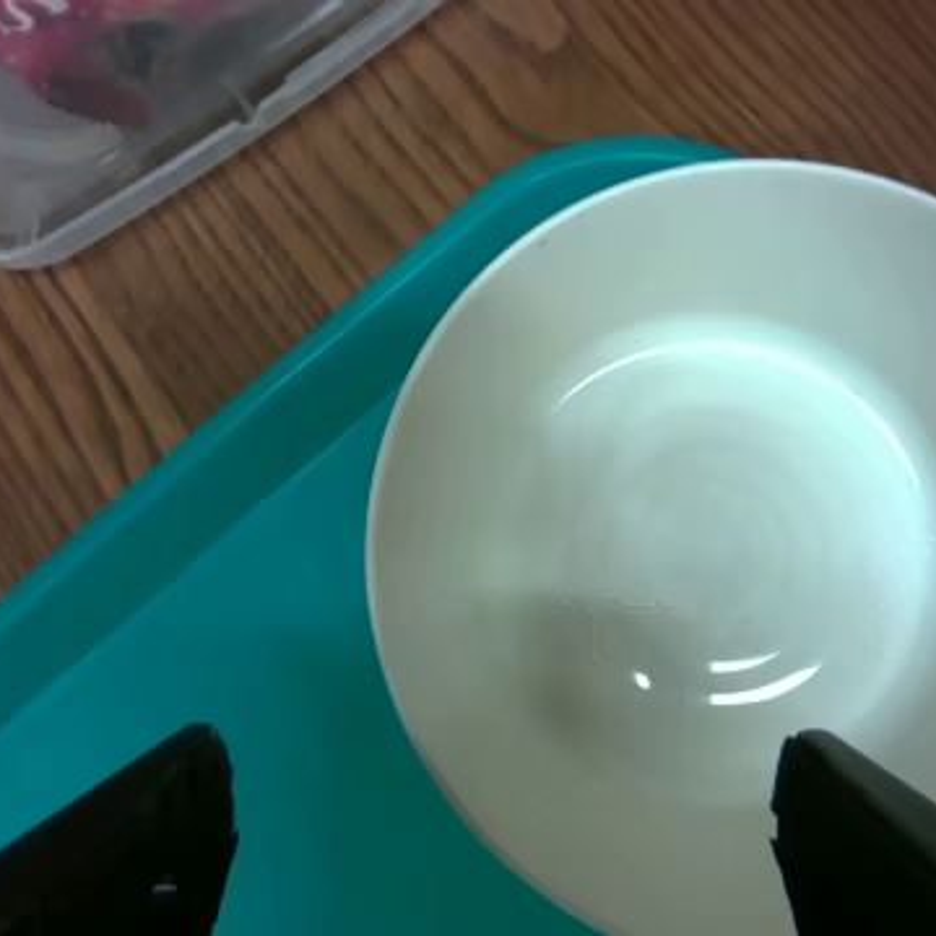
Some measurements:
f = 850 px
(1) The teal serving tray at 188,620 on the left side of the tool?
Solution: yes
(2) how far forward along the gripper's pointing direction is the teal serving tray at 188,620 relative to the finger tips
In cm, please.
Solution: 7.4 cm ahead.
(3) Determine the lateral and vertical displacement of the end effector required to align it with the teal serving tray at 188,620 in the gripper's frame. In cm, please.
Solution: Go 6.6 cm left and 3.1 cm down.
